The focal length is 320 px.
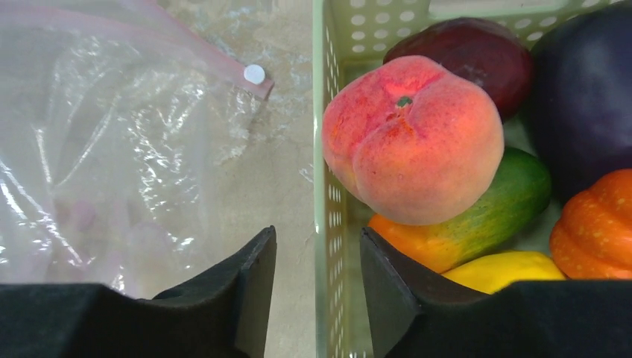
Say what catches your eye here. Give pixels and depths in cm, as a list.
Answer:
- green-and-orange fruit [484,220]: 17.1 cm
- pale green basket [322,186]: 15.9 cm

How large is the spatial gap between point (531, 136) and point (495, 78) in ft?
0.196

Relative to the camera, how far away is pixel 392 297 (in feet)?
0.284

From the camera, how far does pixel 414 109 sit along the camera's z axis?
130mm

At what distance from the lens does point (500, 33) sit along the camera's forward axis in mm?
177

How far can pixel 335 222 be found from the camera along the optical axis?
0.189 m

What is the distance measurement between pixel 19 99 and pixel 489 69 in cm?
37.3

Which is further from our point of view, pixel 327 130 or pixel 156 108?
pixel 156 108

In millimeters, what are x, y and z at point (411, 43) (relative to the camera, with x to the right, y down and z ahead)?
(52, -81, 186)

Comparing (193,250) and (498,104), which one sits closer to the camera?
(498,104)

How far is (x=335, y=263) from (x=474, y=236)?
7.7 centimetres

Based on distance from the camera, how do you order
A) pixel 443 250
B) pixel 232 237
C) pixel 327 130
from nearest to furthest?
1. pixel 327 130
2. pixel 443 250
3. pixel 232 237

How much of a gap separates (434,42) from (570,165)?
0.103 m

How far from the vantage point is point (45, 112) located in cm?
27.8

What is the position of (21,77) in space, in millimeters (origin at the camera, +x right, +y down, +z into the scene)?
(-266, -94, 284)

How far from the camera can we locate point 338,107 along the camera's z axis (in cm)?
14.4

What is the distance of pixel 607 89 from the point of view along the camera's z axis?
16.1 centimetres

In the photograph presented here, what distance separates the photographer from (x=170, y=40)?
0.270 m
